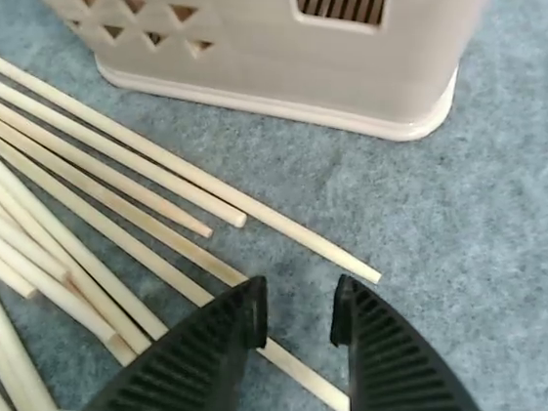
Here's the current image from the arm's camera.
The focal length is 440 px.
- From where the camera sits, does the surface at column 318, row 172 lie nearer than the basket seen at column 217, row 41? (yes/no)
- no
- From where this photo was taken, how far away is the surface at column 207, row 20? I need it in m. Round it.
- ~0.13 m
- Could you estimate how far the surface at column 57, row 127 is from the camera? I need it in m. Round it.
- ~0.18 m
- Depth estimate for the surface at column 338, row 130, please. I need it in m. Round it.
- ~0.17 m
